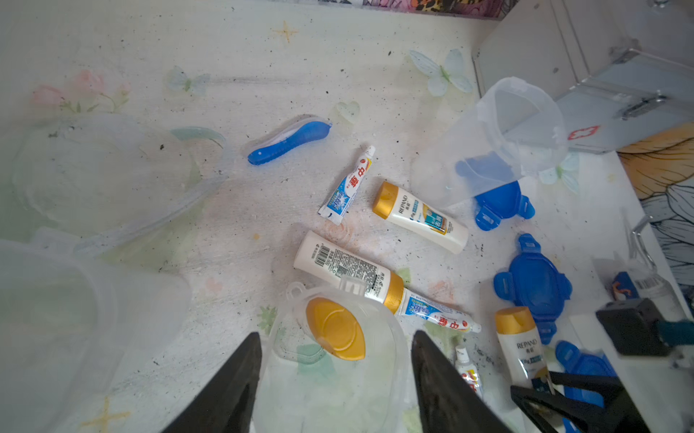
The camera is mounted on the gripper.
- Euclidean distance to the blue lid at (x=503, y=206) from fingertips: 33.8cm
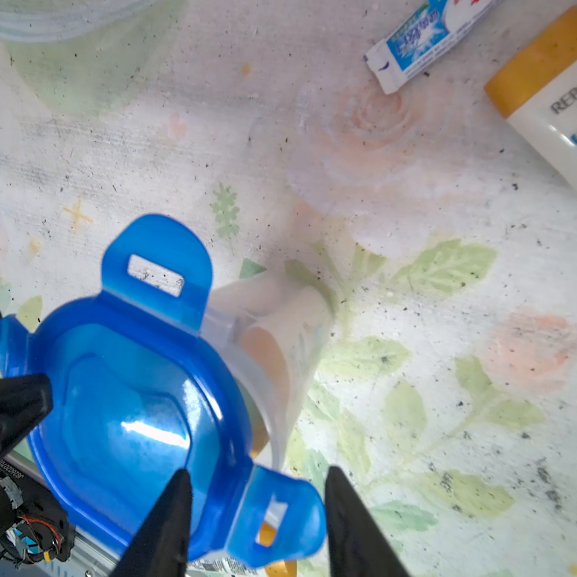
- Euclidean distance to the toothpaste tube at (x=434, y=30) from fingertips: 21.1cm
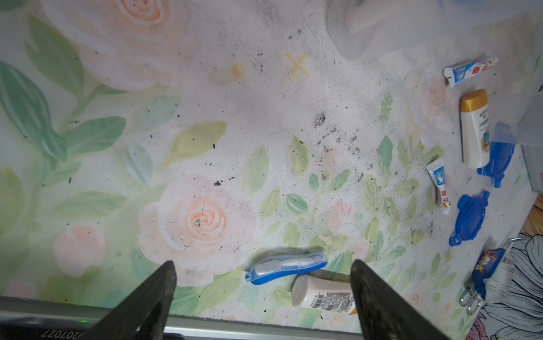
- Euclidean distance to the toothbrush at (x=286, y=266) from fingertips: 14.3cm
